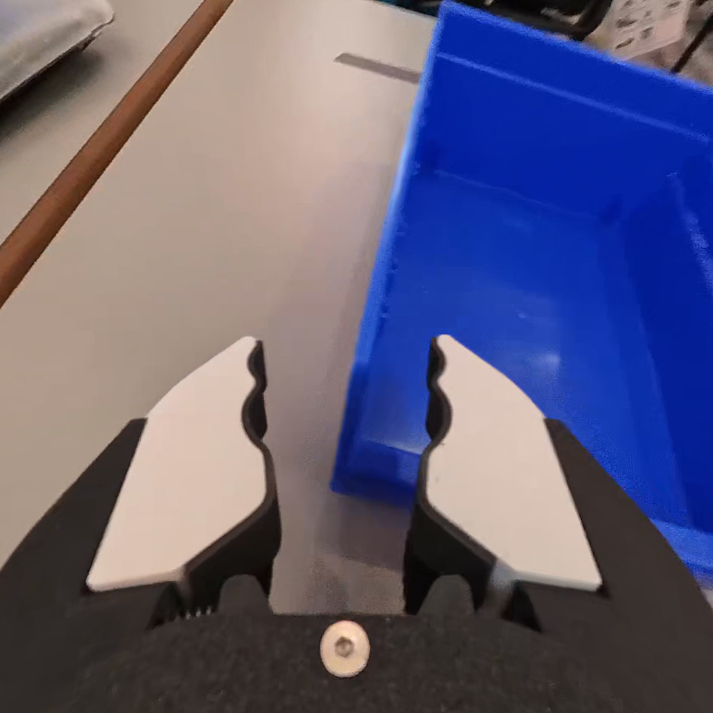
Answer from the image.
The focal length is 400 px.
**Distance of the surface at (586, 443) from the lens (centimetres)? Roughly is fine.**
23cm

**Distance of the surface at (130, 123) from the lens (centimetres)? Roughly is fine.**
32cm

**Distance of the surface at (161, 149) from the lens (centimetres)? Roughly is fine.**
29cm

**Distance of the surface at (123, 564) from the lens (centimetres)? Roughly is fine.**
6cm

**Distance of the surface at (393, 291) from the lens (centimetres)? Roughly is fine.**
26cm

